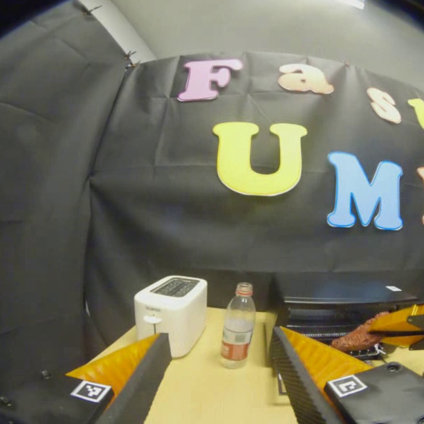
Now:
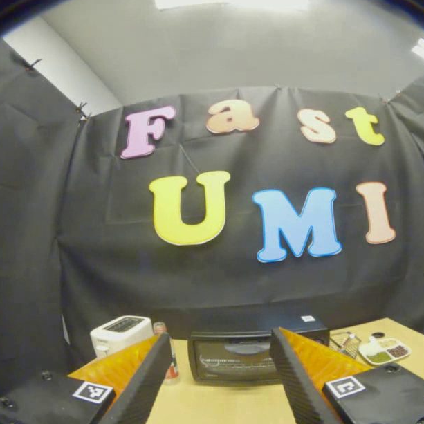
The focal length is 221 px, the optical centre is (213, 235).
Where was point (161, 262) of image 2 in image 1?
[217, 214]
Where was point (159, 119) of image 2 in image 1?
[224, 69]
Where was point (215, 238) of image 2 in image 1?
[288, 191]
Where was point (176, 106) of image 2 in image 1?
[242, 60]
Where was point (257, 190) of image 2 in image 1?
[332, 151]
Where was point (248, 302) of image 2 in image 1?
[311, 270]
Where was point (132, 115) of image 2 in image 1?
[192, 62]
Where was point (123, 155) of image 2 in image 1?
[180, 97]
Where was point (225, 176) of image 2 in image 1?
[302, 130]
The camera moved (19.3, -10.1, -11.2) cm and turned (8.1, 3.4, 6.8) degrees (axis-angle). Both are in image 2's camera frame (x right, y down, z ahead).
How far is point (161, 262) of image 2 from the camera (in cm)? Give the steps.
In image 1: (217, 214)
Lens distortion: too large to triangulate
Estimated depth ≈ 90.7 cm
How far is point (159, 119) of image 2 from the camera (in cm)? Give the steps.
In image 1: (224, 69)
Lens distortion: too large to triangulate
Estimated depth ≈ 101.2 cm
